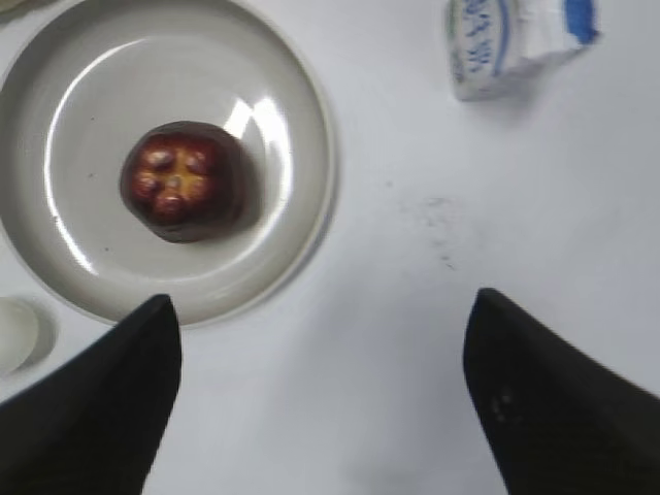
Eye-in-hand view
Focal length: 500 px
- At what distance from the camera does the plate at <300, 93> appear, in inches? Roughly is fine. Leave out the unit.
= 11
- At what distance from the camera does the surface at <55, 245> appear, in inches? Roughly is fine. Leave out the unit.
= 12
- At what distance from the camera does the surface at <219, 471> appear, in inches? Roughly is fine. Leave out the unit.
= 12
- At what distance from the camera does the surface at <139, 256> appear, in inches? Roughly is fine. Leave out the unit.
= 12
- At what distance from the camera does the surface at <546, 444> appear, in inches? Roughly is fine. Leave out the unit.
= 3
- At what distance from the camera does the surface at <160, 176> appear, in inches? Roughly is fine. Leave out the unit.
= 10
